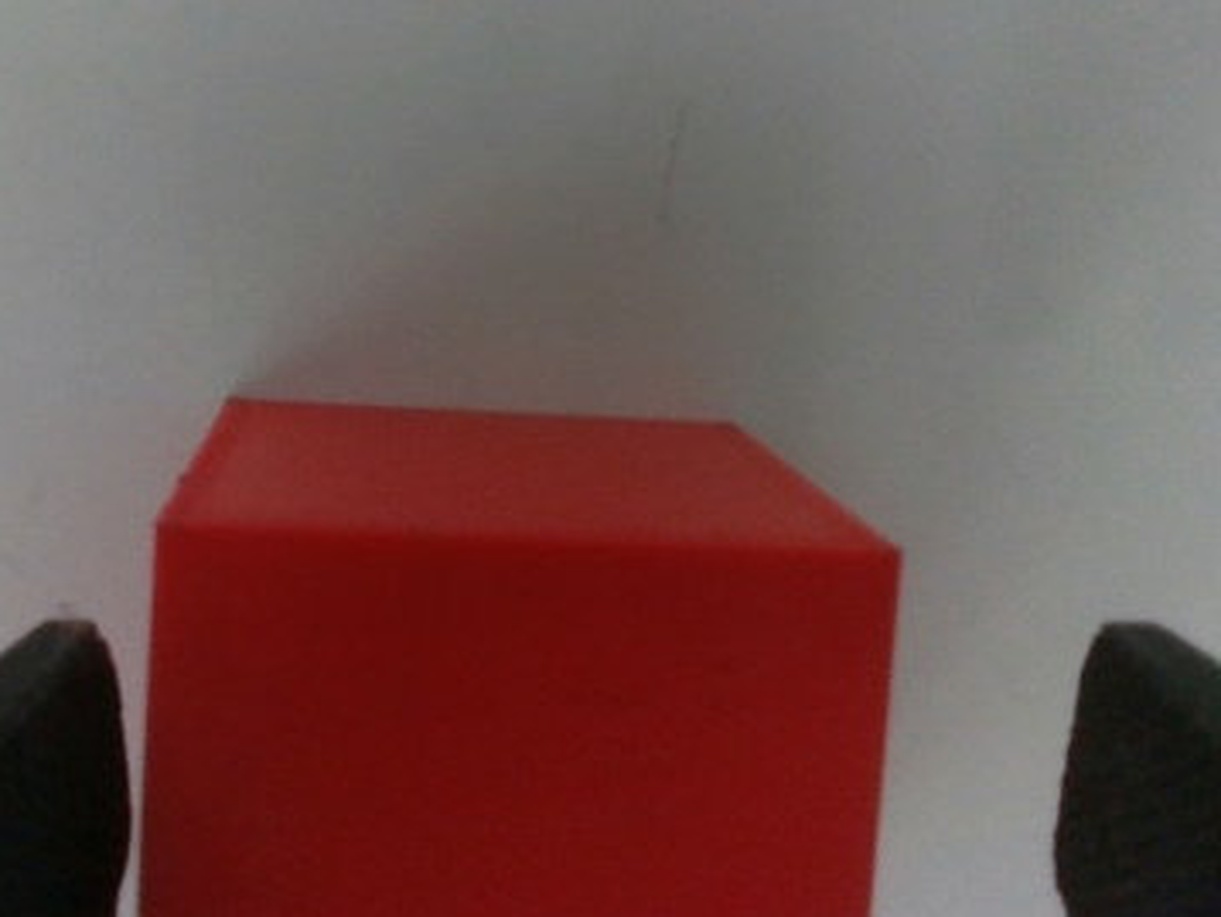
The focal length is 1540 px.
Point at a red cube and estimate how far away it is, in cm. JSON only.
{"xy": [520, 680], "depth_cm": 9.9}
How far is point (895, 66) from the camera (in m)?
0.150
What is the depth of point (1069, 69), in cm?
15.2
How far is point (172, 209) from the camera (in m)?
0.145
